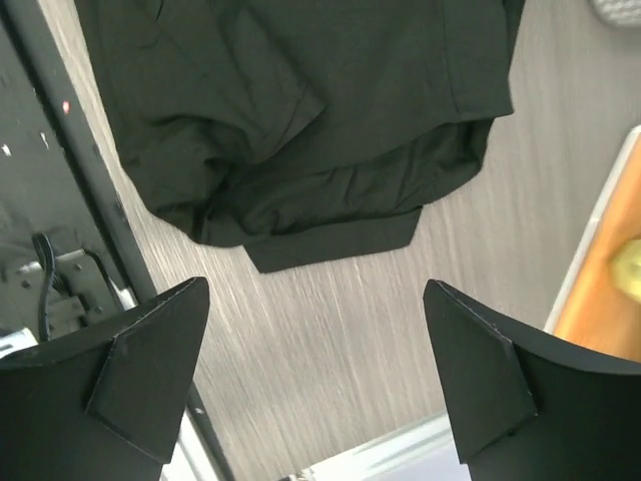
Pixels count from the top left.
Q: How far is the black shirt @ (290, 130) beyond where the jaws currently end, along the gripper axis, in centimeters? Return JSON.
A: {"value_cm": 17.7}
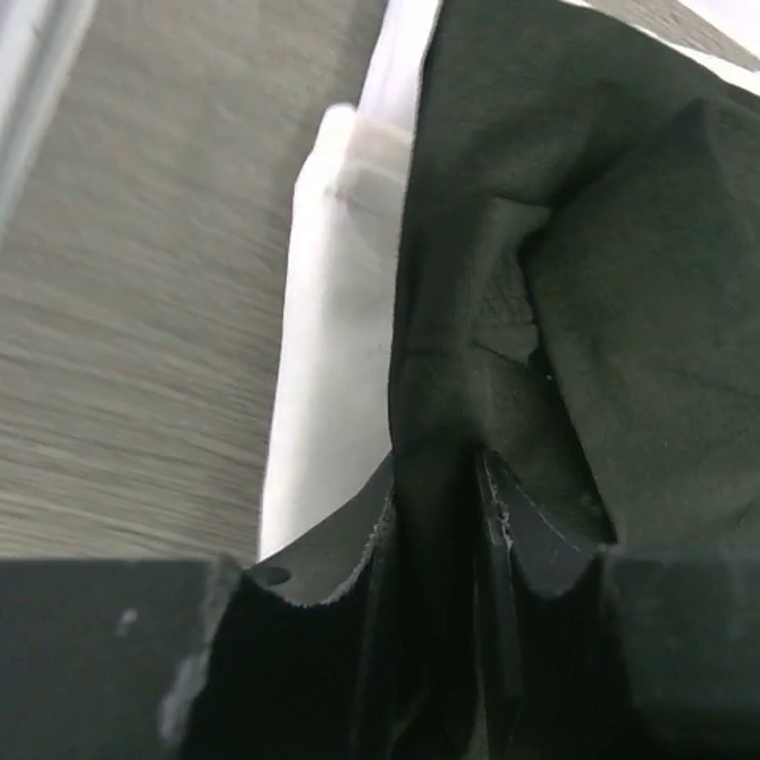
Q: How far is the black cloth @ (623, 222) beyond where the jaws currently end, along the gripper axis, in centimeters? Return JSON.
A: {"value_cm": 4.7}
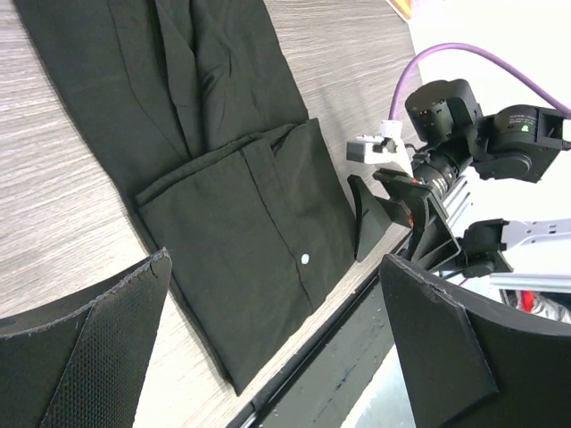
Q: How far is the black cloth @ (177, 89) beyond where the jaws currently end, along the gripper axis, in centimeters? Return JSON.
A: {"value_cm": 21.0}
